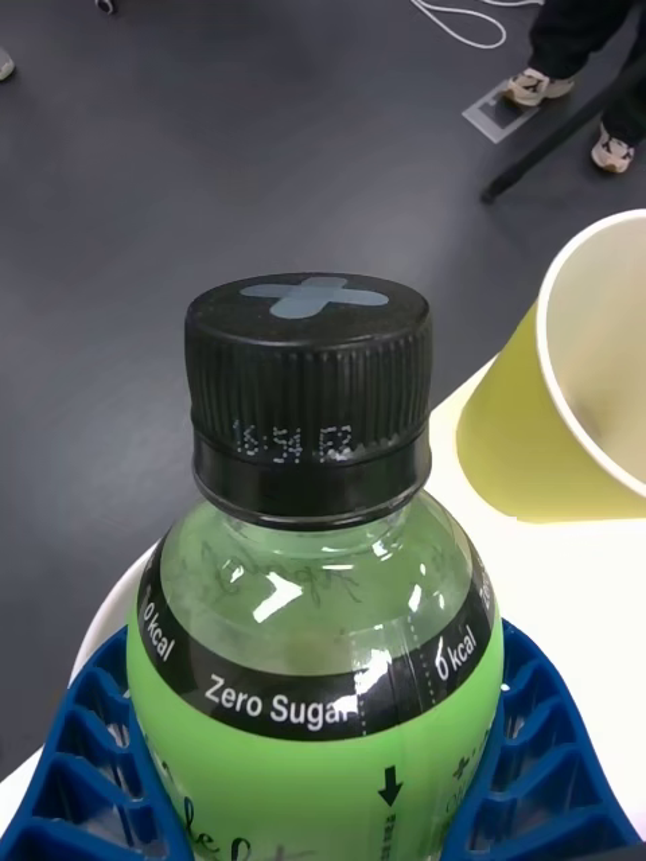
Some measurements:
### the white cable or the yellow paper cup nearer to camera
The yellow paper cup, by the look of it.

